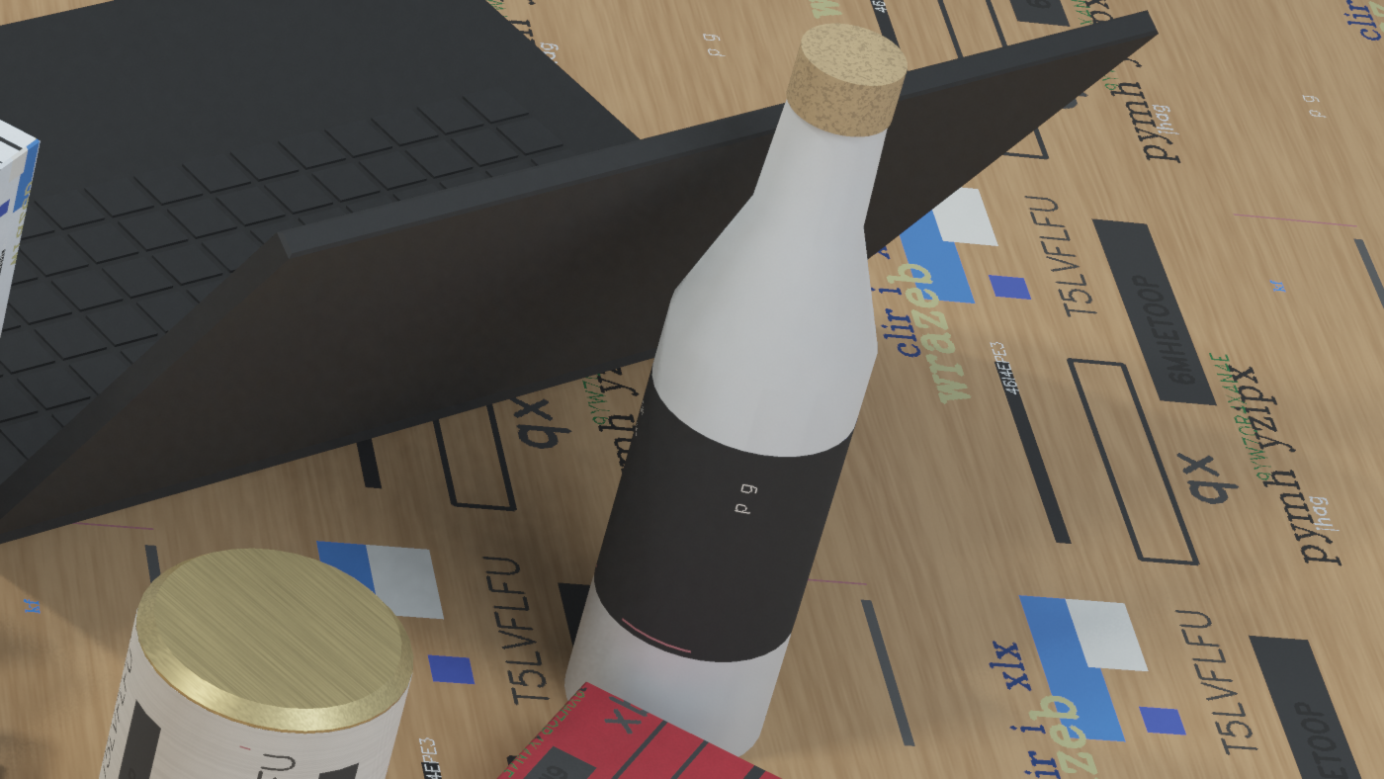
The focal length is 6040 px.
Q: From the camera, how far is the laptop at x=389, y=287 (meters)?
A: 1.68 metres
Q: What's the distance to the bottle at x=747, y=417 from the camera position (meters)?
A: 1.68 metres
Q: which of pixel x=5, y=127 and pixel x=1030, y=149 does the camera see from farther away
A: pixel x=1030, y=149
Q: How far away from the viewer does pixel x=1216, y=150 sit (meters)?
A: 2.10 metres
